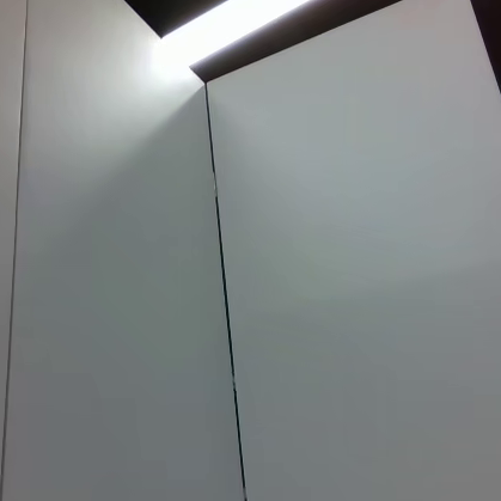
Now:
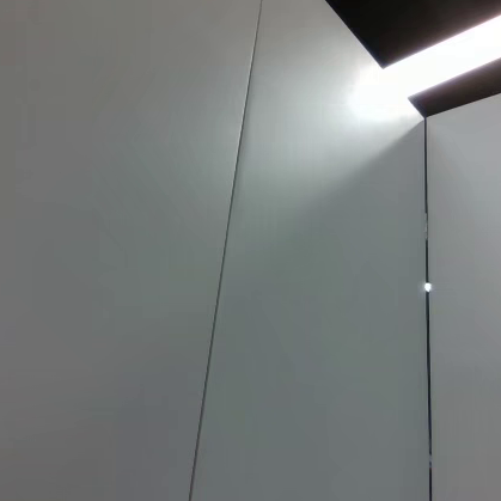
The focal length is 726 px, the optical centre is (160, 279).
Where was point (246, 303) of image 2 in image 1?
[44, 284]
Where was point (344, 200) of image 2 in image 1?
[134, 171]
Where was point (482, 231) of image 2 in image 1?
[263, 188]
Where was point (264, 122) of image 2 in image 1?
[44, 101]
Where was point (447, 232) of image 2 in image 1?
[234, 191]
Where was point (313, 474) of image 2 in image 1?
[128, 437]
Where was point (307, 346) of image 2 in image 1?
[111, 317]
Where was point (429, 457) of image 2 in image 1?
[237, 401]
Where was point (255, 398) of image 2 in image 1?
[62, 376]
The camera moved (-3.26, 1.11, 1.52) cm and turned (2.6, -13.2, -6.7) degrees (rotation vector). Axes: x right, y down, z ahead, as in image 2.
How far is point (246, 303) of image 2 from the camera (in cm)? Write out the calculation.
Match in image 1: (44, 284)
Lens distortion: small
Without the rotation = (44, 284) rotated by (-2.6, 13.2, 6.7) degrees = (210, 313)
Parallax in x = 210 - 246 = -36 px
Pixels from centre = 210 - 160 = 50 px
Depth = (focal length * move right - pixels from centre * move ahead) / parallax = (726 * (-3.26) - 50 * 1.52) / (-36) = (-2366.76 - 76) / (-36) = -2442.76 / (-36) = 67.9 cm
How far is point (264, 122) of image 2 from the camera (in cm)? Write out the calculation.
Match in image 1: (44, 101)
Lens distortion: small
Without the rotation = (44, 101) rotated by (-2.6, 13.2, 6.7) degrees = (232, 134)
Parallax in x = 232 - 264 = -32 px
Pixels from centre = 232 - 160 = 72 px
Depth = (focal length * move right - pixels from centre * move ahead) / parallax = (726 * (-3.26) - 72 * 1.52) / (-32) = (-2366.76 - 109.44) / (-32) = -2476.2 / (-32) = 77.4 cm
